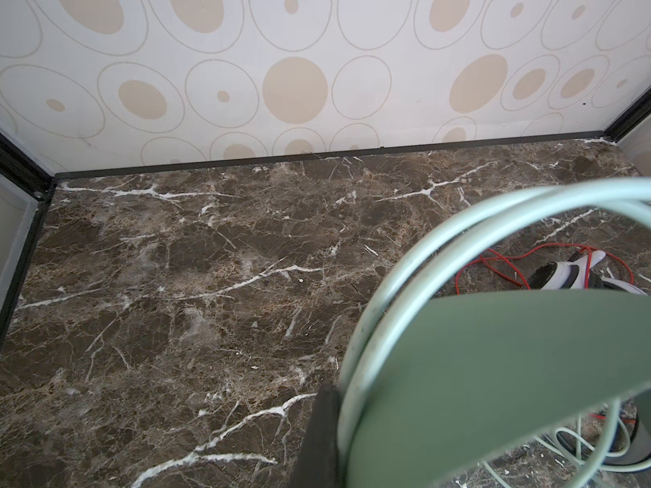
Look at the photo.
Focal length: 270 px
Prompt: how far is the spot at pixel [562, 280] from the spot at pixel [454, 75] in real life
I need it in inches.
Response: 14.0 in.

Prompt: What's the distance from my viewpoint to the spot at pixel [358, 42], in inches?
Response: 15.7 in.

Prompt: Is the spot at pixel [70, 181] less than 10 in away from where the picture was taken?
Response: Nope.

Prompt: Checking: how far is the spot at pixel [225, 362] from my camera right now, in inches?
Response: 13.8 in.

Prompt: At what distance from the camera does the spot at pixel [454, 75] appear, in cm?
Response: 46.3 cm.

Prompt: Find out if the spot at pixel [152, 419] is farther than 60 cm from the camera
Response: Nope.

